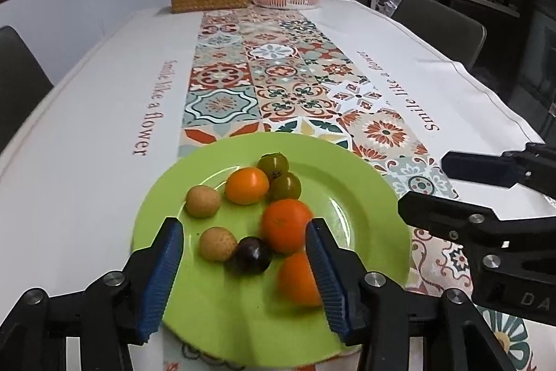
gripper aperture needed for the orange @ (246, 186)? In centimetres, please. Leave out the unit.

3.6

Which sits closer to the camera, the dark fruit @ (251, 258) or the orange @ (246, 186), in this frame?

dark fruit

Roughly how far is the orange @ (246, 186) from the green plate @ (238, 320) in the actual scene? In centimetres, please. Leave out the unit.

10.6

